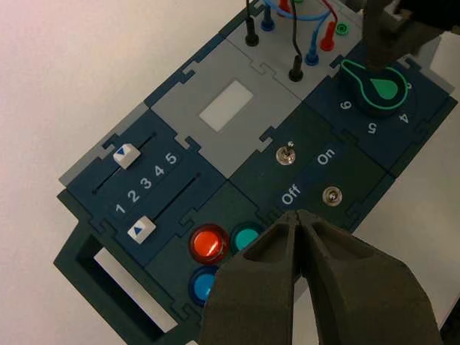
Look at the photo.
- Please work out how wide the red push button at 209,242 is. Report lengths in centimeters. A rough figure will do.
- roughly 3 centimeters
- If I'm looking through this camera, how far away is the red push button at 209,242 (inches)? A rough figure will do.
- roughly 10 inches
